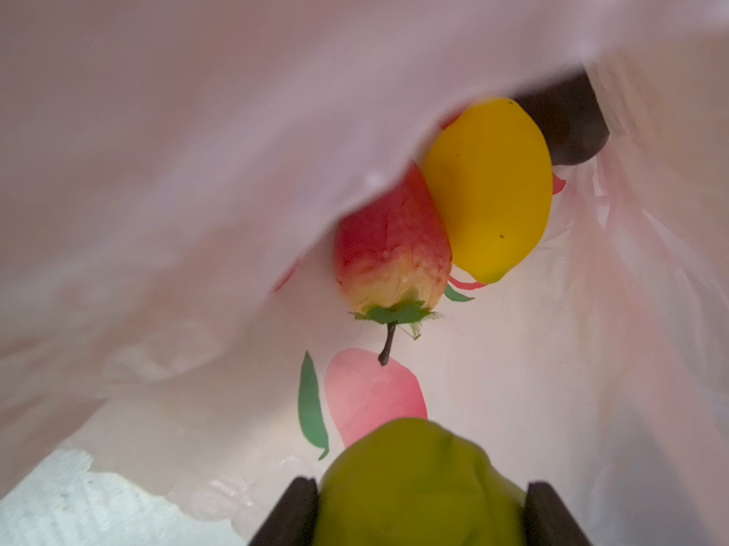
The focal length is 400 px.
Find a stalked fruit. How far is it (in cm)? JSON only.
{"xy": [393, 251], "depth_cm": 16.4}
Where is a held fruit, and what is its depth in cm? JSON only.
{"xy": [417, 540], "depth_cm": 7.0}
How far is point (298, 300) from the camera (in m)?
0.18
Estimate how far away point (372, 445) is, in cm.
8.6
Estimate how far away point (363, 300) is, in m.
0.17
